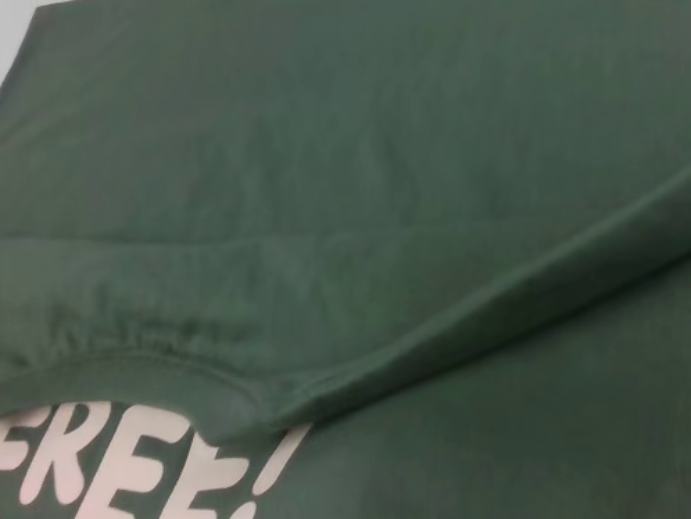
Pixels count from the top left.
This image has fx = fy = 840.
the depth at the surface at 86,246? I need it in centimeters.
42.4 centimeters

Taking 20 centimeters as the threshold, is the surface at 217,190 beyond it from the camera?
yes

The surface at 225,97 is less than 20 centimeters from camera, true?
no

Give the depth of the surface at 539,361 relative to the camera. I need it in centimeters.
24.7 centimeters

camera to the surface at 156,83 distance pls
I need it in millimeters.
491 millimeters

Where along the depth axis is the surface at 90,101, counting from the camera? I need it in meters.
0.517 meters

